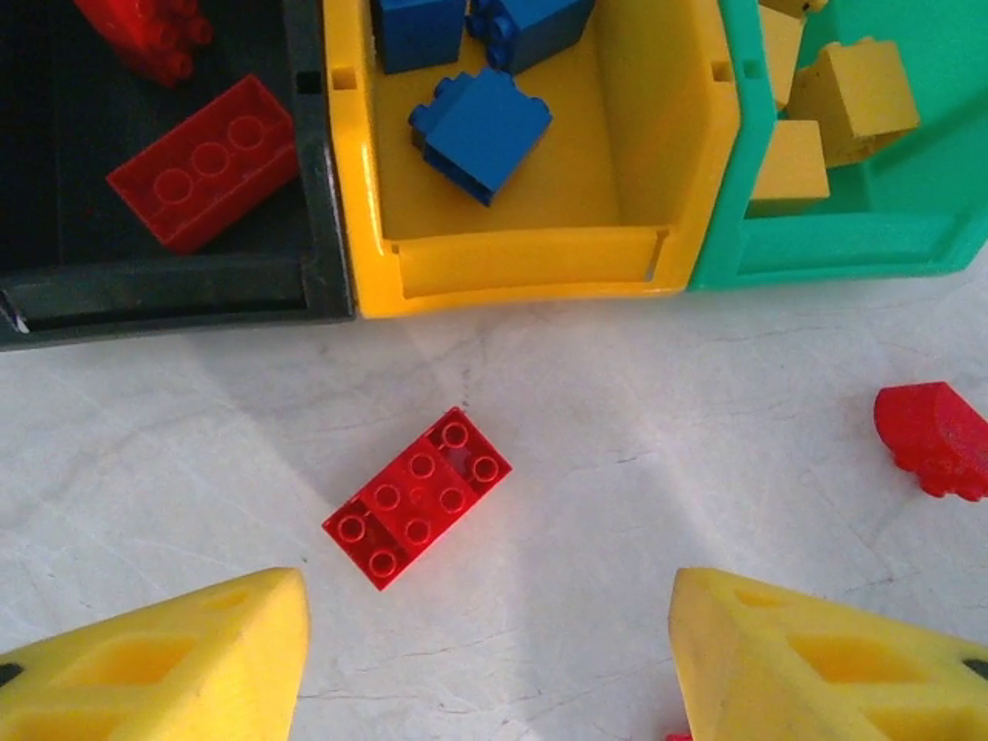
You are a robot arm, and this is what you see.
Which side of the image would the green bin at (880,240) move toward on its way to the yellow bin at (525,255), the left or the right?
Answer:
Left
Looking across the image horizontally, which side of the black bin at (170,278) are the gripper fingers on?
Answer:
Right
With the green bin at (880,240) as the goal, is the required motion of the flat red lego at (420,497) to the left or to the right in the image?
Answer:
Right
Quick check: if the gripper pushes 18 cm straight ahead, do the fingertips go beyond the yellow bin at (525,255)?
Answer:
Yes
In screen terms, is the yellow bin at (525,255) up or down from the flat red lego at (420,497)?
Answer:
Up
To be placed on the flat red lego at (420,497), does the green bin at (880,240) have to go down or up in the frame?
Answer:
Down
